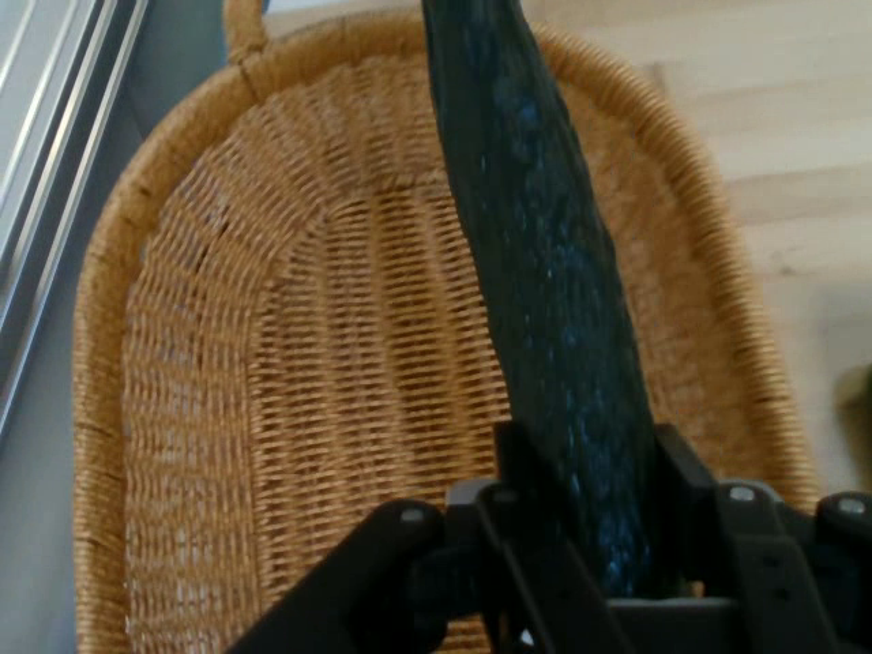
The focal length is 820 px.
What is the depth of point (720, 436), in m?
0.318
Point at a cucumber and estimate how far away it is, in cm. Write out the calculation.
Location: (519, 177)
Opposite edges: (488, 311), (617, 276)
Size in pixels = √((617 - 488)² + (311 - 276)²) = 134 px
Real size ≈ 2.7 cm
Depth = focal length × real size / size in pixels = 820 × 2.7 / 134 = 16.5 cm
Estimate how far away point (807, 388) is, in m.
0.356
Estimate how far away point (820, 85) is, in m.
0.399
